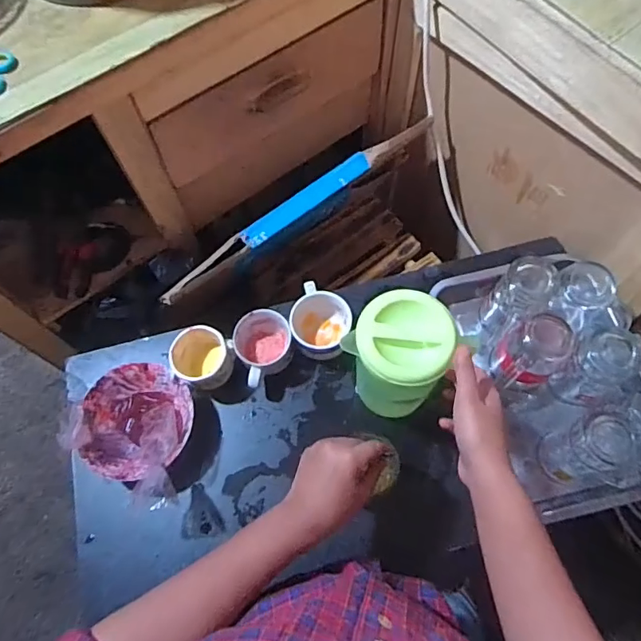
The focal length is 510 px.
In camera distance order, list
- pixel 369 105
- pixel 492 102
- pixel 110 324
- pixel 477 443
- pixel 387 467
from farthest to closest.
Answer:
pixel 369 105, pixel 110 324, pixel 492 102, pixel 387 467, pixel 477 443

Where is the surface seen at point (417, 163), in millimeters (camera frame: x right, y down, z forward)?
(196, -319, 1032)

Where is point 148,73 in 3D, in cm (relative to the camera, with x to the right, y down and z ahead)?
(-21.1, -30.4, 62.6)

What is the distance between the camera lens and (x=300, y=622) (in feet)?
1.128

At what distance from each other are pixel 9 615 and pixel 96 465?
112.5cm

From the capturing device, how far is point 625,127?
0.601 m

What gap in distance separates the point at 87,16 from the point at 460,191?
653 mm

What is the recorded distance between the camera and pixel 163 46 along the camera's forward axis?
2.009 feet

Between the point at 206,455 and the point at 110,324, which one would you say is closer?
the point at 206,455

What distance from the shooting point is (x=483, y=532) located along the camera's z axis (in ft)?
1.481

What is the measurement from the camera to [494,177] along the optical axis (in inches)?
34.81

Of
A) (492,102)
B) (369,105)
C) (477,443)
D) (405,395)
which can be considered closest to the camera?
(477,443)

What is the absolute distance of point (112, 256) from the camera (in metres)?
0.866

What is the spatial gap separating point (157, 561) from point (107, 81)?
610mm

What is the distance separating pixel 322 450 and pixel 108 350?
45.8cm

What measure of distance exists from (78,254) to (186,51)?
40.3 cm

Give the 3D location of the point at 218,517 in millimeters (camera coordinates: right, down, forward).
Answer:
(-140, 268, 695)

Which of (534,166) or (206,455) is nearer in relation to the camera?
(206,455)

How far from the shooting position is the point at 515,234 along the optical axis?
36.11 inches

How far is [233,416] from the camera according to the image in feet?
2.395

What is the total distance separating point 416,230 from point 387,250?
0.494 ft

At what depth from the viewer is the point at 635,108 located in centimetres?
58.3

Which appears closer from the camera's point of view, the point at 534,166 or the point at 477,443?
the point at 477,443
